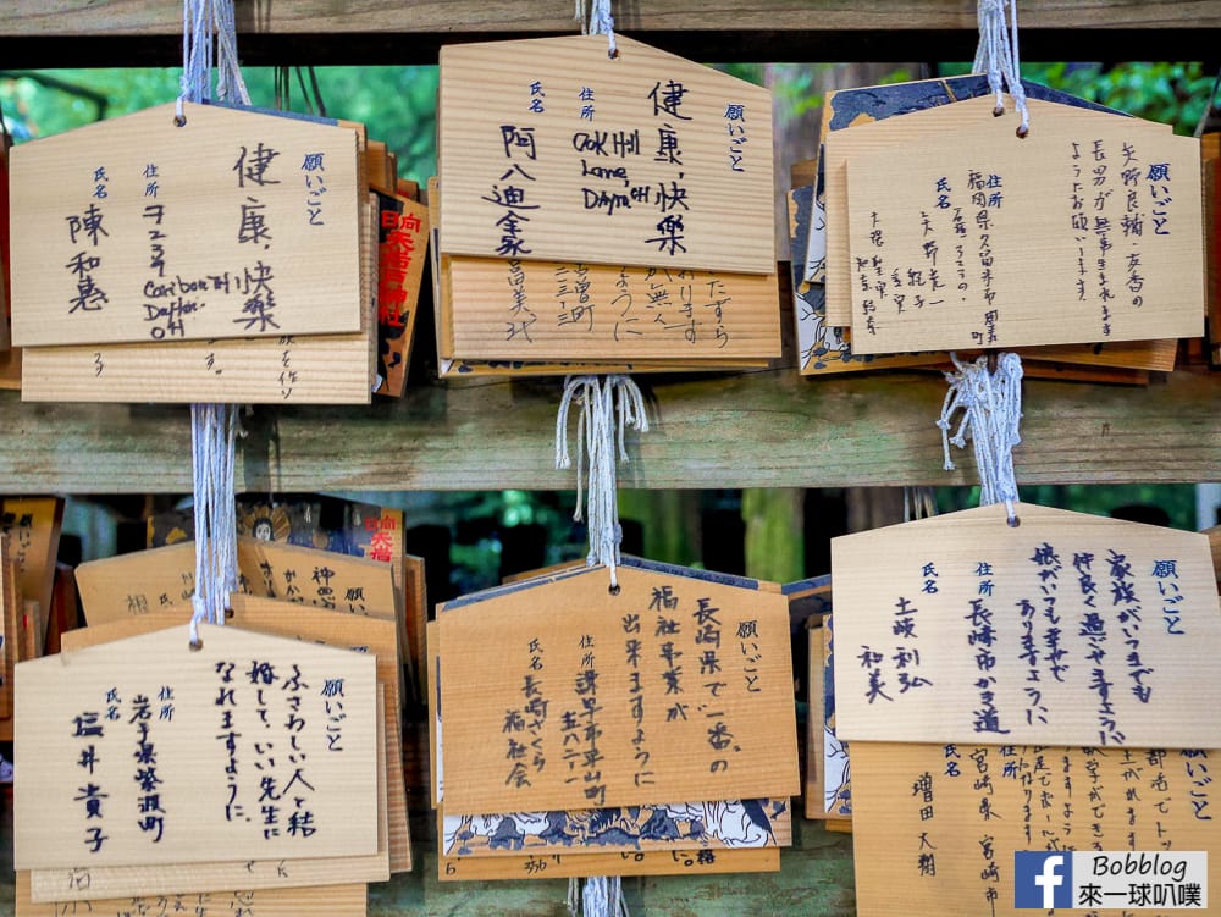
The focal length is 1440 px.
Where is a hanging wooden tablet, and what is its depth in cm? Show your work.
Location: (192, 752)
Edges: (18, 772), (375, 743)
Size in the image = √((375 − 18)² + (772 − 743)²) = 358 px
Physical size ≈ 13.9 cm
Depth = focal length × physical size ÷ size in the image = 1440 × 13.9 ÷ 358 = 55.9 cm
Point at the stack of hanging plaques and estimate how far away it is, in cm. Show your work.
Location: (995, 233)
Edges: (794, 222), (1200, 248)
Size in the image = √((1200 − 794)² + (248 − 222)²) = 407 px
Physical size ≈ 15.9 cm
Depth = focal length × physical size ÷ size in the image = 1440 × 15.9 ÷ 407 = 56.3 cm
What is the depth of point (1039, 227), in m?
0.561
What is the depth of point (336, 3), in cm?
58.8
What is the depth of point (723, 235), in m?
0.572
